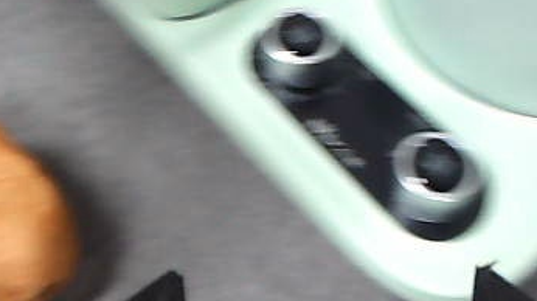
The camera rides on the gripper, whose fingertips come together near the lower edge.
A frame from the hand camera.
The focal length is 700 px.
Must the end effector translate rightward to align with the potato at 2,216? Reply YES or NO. NO
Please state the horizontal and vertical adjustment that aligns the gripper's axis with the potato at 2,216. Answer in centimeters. 13.5 centimeters to the left; 6.9 centimeters down
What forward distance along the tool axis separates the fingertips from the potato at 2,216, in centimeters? 15.4 centimeters
